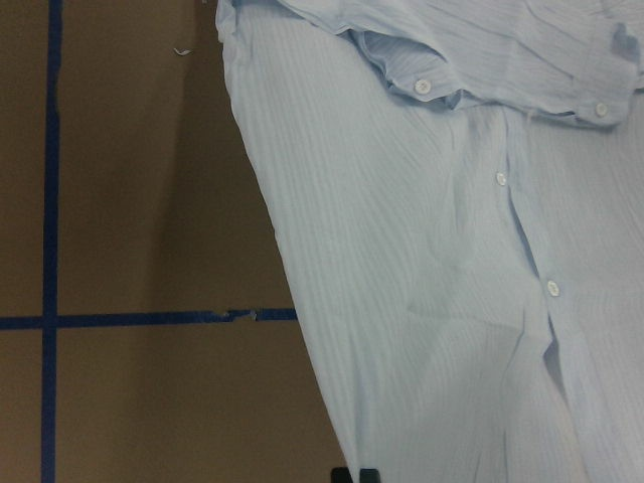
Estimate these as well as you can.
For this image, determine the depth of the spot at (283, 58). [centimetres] 29.7 centimetres
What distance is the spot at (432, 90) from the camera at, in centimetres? 34.2 centimetres
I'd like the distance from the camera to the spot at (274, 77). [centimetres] 29.1 centimetres
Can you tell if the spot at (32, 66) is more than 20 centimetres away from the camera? yes
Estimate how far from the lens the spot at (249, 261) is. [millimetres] 384 millimetres
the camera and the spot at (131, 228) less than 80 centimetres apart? yes
